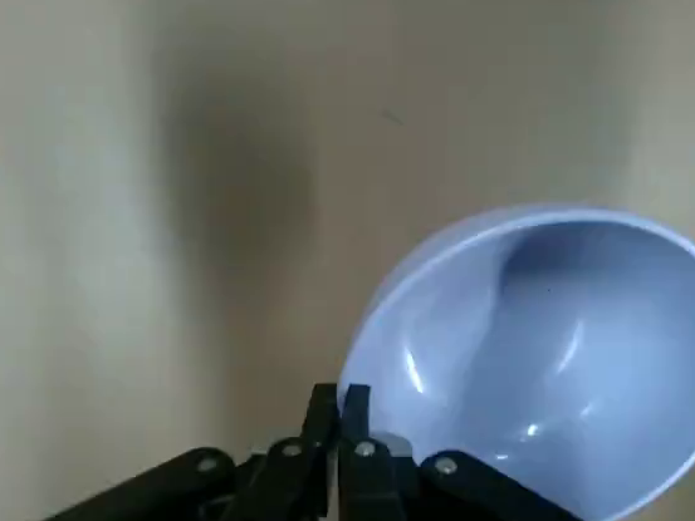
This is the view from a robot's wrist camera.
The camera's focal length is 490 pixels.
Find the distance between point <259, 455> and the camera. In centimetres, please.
11.1 centimetres
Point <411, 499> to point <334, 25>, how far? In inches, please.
9.1 inches
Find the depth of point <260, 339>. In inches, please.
11.9 inches
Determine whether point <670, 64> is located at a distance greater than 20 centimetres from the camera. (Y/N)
Y
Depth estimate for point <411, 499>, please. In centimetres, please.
8.4 centimetres
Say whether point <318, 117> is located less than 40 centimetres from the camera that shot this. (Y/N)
Y
